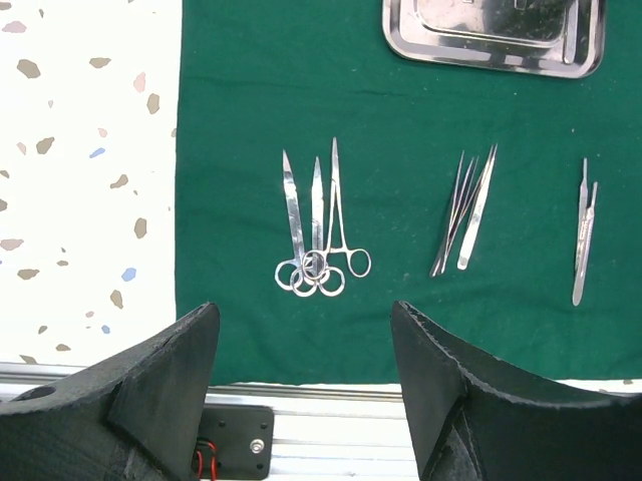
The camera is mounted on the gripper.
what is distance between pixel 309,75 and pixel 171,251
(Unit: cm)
about 21.9cm
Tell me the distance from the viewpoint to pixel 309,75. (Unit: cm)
about 38.7cm
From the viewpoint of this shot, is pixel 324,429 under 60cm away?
yes
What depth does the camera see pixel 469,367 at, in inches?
about 3.3in
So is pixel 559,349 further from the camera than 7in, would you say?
yes
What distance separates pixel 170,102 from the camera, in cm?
about 37.2cm
